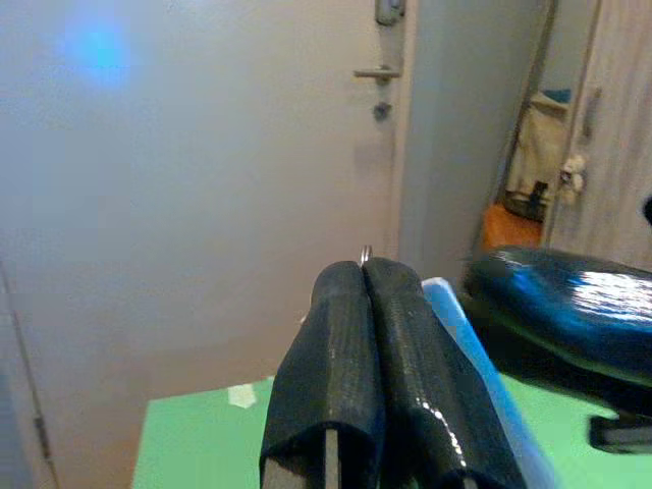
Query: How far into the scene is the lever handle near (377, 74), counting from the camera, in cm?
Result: Looks like 91.1 cm.
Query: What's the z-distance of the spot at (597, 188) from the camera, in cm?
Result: I'd say 85.0 cm.
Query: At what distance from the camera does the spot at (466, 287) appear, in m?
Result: 0.111 m, roughly.
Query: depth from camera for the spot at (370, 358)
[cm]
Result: About 6.3 cm from the camera.
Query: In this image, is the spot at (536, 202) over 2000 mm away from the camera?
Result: No
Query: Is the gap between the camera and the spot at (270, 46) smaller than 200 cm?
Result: Yes
